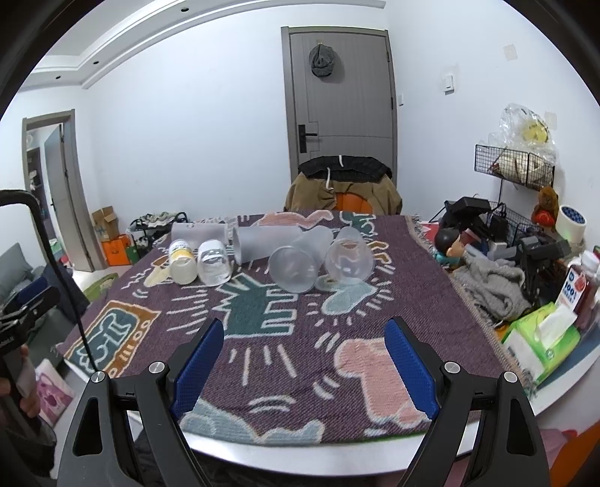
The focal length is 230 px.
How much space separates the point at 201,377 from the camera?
0.262 ft

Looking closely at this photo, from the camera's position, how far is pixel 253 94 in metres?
1.501

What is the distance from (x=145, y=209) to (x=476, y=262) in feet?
8.667

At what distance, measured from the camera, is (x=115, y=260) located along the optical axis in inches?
83.96

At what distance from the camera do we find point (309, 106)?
1.549 meters

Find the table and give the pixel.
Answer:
(585,369)

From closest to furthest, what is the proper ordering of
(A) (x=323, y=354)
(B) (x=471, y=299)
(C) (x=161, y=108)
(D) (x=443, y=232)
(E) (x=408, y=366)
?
(E) (x=408, y=366) → (A) (x=323, y=354) → (B) (x=471, y=299) → (D) (x=443, y=232) → (C) (x=161, y=108)

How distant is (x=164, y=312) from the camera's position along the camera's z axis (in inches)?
14.24

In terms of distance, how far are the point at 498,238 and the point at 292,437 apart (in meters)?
0.663

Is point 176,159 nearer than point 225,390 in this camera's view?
No

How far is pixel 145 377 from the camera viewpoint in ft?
0.198

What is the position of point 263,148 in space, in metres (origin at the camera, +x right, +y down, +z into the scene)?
(-0.327, -0.897, 1.736)

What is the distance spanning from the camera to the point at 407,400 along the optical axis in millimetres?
204

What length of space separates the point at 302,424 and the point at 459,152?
119.7 centimetres

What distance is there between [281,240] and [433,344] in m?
0.372

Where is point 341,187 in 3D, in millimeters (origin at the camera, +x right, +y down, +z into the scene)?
(201, -376, 1194)

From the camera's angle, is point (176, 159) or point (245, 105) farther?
point (176, 159)

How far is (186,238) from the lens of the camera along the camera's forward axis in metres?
0.557
